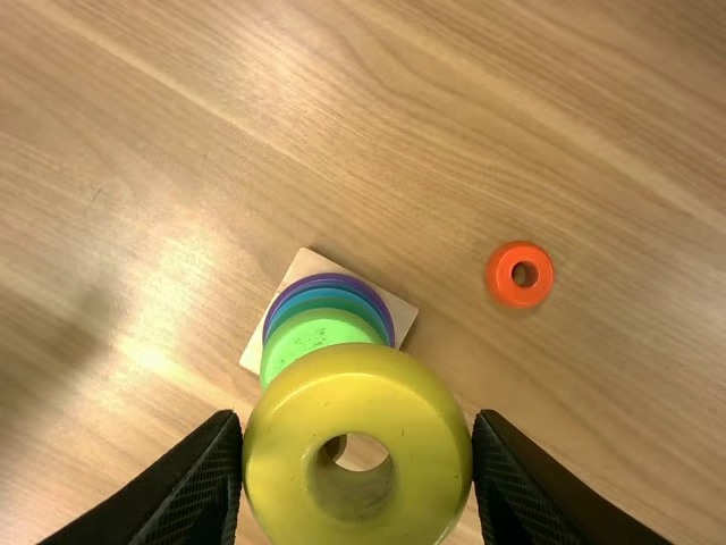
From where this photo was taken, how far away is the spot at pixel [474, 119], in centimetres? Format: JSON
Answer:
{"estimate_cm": 29.5}
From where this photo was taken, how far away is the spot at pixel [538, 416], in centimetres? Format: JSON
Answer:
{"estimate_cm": 29.9}
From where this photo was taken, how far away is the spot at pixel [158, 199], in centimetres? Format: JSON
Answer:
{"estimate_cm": 28.8}
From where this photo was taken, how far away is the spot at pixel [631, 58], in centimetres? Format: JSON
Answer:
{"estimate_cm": 29.7}
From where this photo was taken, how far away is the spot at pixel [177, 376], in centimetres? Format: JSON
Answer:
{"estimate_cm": 29.0}
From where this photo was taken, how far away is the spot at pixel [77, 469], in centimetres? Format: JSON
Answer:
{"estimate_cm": 28.8}
